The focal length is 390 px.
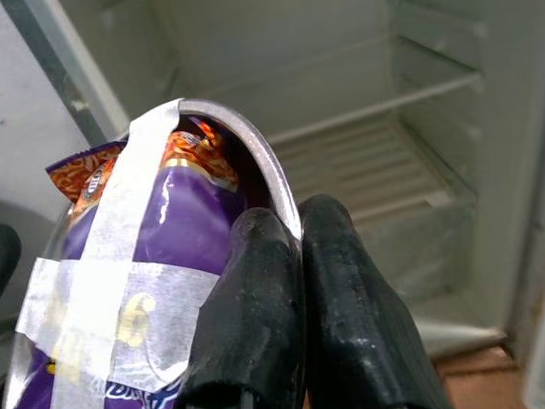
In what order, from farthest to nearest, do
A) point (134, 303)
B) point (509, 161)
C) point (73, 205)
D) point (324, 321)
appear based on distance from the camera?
1. point (509, 161)
2. point (73, 205)
3. point (134, 303)
4. point (324, 321)

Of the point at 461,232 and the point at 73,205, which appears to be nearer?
the point at 73,205

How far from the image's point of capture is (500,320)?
556 millimetres

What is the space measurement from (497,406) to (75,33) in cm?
69.3

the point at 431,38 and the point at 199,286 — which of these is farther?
the point at 431,38

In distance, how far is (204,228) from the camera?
112 millimetres

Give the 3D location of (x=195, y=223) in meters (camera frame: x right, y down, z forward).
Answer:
(-0.023, 0.006, 0.111)

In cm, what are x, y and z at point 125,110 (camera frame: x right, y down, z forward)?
(-12.9, -8.2, 32.7)

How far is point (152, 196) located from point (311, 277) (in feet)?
0.211

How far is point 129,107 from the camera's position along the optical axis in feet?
1.106

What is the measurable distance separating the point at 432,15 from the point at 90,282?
1.798ft

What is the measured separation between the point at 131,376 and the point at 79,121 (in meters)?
0.255

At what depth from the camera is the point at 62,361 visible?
0.114 meters

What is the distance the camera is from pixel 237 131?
4.68 inches

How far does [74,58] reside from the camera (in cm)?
27.8

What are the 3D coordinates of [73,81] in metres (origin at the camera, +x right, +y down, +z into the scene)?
(-0.152, -0.094, 0.284)

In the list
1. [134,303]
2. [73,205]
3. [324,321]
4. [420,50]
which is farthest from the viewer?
[420,50]

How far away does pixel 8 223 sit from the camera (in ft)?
2.968

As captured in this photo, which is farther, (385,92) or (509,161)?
(385,92)

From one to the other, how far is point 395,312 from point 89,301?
94 mm

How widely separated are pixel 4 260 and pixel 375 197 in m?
0.742

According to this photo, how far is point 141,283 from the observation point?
107 mm

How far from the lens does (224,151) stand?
12.7 cm
